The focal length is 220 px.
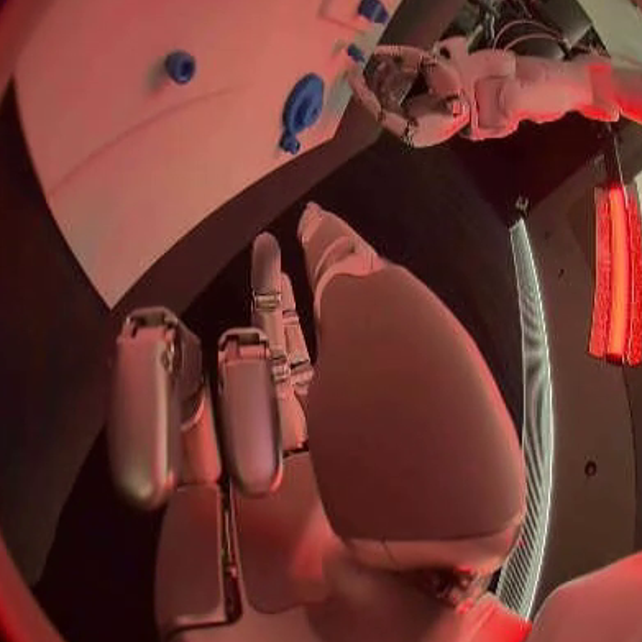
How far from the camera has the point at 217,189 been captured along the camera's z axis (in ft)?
0.646

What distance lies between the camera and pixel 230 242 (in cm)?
30.6

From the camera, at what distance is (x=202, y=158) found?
0.497 feet

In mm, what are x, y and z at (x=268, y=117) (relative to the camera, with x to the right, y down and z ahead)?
(-57, -164, 185)

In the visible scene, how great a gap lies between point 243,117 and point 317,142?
0.207m

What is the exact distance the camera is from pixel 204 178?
0.555ft

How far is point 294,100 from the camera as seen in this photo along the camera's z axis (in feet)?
0.609

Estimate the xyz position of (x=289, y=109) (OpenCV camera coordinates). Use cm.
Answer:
(-3.7, -17.8, 19.2)

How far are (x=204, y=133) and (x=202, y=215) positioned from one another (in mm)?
78

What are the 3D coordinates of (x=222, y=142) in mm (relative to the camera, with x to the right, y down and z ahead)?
(-88, -123, 159)

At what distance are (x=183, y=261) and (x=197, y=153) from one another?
0.116 m

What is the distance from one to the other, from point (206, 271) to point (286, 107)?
7.92 inches

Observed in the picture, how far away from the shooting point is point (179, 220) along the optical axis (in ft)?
0.571

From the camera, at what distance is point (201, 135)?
0.438ft

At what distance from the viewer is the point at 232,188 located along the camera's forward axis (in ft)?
0.713

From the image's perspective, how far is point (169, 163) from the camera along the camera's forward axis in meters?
0.124
